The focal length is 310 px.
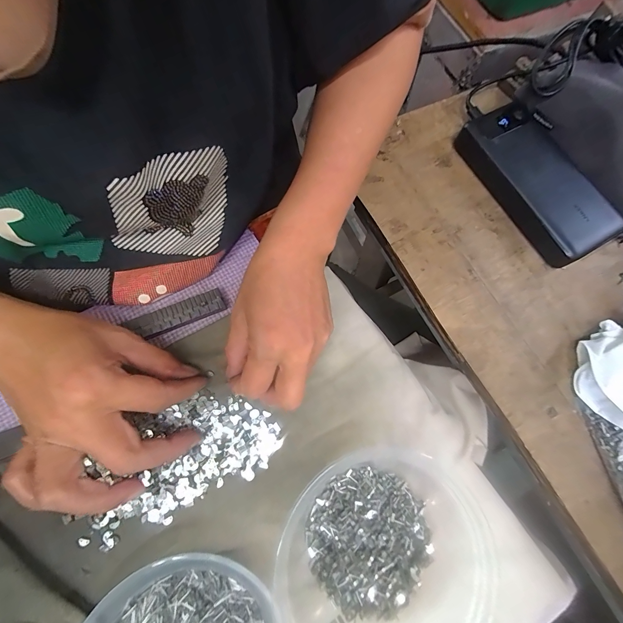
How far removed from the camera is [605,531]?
0.216m

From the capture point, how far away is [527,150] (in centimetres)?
27.9

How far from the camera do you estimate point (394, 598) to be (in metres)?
0.214

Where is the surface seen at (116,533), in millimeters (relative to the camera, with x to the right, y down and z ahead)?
(-133, 152, 218)

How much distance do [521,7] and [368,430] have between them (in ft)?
1.782

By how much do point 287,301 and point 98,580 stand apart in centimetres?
22.2

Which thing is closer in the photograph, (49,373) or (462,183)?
(49,373)

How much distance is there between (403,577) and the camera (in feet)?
0.715

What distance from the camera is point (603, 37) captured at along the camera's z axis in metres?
0.275

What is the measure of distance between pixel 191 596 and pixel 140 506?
2.61 inches

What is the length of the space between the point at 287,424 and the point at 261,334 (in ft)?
0.306

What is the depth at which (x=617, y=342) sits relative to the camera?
0.754 ft

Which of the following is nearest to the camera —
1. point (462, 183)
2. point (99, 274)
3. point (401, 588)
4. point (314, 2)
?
point (314, 2)

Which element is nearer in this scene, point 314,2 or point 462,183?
point 314,2

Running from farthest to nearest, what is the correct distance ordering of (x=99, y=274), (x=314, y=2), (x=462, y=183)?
(x=462, y=183)
(x=99, y=274)
(x=314, y=2)

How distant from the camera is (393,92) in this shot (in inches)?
9.35

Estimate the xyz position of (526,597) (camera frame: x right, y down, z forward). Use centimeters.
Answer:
(16.2, 21.4, 23.1)

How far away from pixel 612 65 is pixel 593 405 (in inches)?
12.08

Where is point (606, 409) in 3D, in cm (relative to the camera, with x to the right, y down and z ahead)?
(21.5, 7.1, 22.2)

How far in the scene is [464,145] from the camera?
0.296m

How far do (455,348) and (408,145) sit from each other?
0.199m

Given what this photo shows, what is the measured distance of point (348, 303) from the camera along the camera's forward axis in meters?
0.289

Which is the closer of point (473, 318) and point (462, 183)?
point (473, 318)
